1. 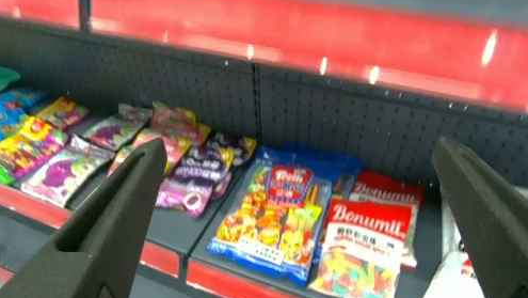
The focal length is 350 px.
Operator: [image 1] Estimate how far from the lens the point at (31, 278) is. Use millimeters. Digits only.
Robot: 70
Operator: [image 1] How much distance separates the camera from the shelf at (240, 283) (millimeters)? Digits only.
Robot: 516
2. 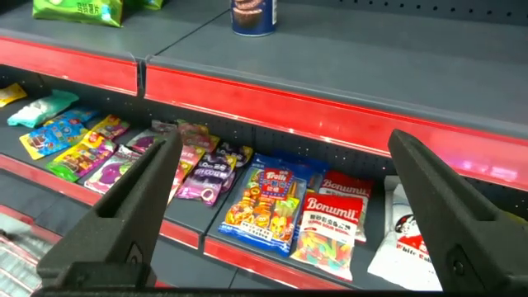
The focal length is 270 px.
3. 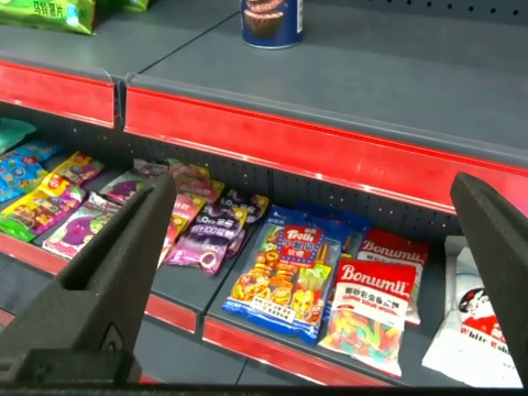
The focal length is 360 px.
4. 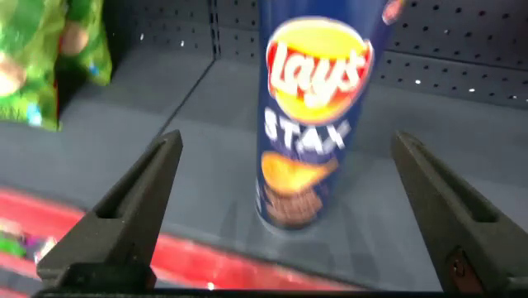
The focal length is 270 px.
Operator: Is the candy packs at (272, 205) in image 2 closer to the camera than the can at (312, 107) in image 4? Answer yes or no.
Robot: No.
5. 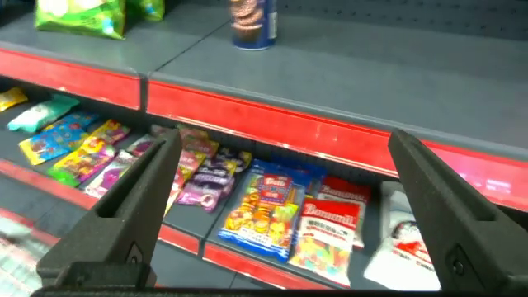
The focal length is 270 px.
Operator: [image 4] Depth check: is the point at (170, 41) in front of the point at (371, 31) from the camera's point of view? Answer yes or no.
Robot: No.
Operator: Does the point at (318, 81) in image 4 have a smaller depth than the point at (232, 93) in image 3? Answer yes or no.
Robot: Yes.
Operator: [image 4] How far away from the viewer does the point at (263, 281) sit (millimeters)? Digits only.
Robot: 208
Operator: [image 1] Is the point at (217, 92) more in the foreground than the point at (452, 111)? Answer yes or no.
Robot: No.
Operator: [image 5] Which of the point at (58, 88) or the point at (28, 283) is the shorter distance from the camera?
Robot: point at (58, 88)
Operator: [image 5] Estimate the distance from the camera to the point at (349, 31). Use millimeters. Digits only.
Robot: 437
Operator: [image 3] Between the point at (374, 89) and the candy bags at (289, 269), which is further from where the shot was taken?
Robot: candy bags at (289, 269)
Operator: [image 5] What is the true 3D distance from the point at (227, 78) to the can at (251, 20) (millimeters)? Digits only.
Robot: 98
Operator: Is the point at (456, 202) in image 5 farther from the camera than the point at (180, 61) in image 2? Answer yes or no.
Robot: No.
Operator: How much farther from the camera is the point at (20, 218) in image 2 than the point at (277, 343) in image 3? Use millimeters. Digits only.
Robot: 579
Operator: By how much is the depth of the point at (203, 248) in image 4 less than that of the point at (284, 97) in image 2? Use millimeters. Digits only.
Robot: 43
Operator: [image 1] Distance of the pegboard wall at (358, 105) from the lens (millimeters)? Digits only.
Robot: 612
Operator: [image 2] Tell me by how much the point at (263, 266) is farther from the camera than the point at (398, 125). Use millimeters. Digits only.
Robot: 332
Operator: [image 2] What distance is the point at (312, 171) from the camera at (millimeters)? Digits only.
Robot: 705
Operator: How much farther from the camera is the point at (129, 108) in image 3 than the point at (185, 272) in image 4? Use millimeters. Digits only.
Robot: 95
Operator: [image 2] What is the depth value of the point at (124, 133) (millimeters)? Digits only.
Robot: 878
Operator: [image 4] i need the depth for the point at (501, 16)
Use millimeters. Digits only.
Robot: 308
